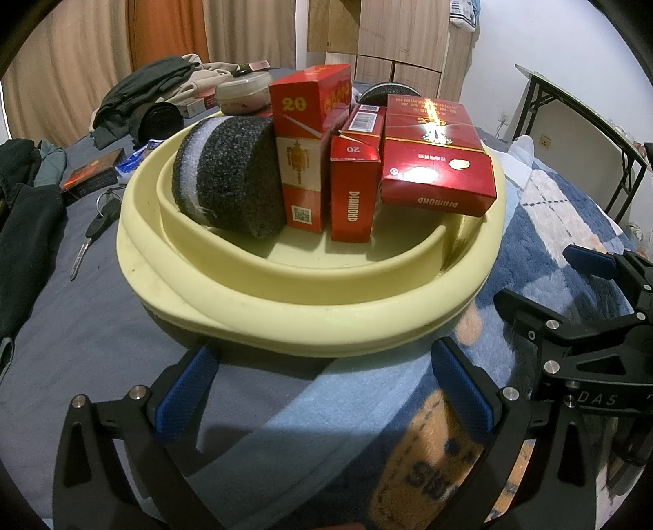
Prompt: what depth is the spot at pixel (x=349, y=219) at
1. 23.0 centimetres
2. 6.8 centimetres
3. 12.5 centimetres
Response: 3

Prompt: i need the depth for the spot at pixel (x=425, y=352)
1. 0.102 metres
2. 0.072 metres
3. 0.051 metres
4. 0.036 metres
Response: 1

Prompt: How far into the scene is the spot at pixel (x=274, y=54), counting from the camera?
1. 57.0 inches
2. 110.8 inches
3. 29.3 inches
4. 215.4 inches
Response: 1

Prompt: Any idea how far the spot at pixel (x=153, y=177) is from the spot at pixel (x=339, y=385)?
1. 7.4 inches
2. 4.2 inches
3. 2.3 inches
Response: 1

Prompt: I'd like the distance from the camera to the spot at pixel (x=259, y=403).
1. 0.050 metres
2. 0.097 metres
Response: 2

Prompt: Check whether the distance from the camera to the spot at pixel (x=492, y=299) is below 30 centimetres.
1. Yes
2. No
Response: 1

